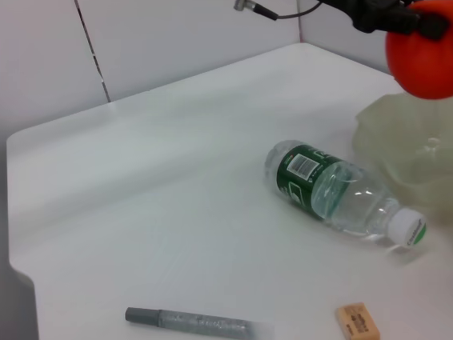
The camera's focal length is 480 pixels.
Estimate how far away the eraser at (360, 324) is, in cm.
37.2
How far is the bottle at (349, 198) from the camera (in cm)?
49.4
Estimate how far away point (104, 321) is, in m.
0.439
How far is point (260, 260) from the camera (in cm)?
46.7
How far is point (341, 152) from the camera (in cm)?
60.6
